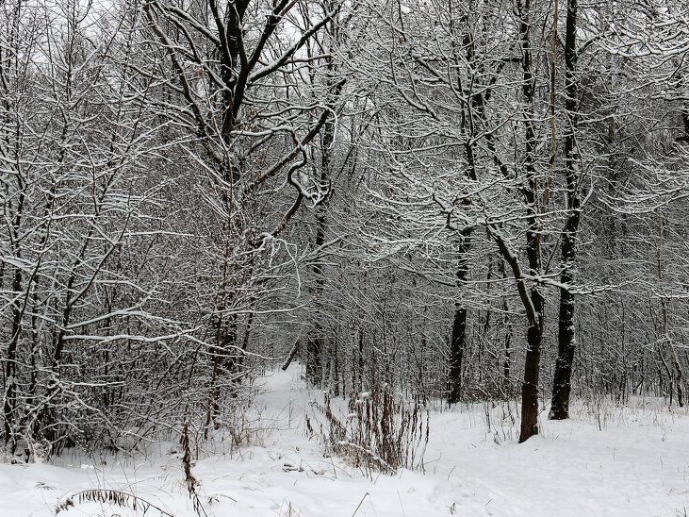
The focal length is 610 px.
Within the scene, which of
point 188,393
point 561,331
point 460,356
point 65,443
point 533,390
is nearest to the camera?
point 188,393

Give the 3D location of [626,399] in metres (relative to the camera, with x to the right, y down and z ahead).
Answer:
(7.25, 3.63, 14.96)

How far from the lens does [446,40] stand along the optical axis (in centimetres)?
991

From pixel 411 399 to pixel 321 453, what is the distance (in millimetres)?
9054

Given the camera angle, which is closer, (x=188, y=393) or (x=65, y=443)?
(x=188, y=393)

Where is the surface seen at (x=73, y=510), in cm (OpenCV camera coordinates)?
(-177, 166, 421)

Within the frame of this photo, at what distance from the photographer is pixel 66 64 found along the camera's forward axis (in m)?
7.06

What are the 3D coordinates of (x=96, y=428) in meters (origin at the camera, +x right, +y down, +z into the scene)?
(-3.01, 2.09, 7.79)

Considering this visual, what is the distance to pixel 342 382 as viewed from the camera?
19262 mm

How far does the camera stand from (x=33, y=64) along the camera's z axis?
7.01 meters

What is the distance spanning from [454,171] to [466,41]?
2896 mm

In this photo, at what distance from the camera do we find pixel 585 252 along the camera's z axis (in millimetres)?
16867

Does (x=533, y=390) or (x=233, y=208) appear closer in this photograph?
(x=233, y=208)

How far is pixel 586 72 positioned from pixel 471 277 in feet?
20.1

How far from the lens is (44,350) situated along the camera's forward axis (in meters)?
7.34

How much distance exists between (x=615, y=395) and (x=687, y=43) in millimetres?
12196

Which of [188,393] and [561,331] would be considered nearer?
[188,393]

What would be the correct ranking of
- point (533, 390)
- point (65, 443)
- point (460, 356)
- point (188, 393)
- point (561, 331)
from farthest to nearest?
point (460, 356) > point (561, 331) > point (533, 390) > point (65, 443) > point (188, 393)

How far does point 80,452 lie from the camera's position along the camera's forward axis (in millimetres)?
7765

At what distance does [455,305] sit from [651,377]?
10.2 m

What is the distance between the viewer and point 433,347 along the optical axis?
19103 millimetres

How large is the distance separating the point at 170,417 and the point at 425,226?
14.4 feet

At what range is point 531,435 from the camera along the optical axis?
9.99 metres
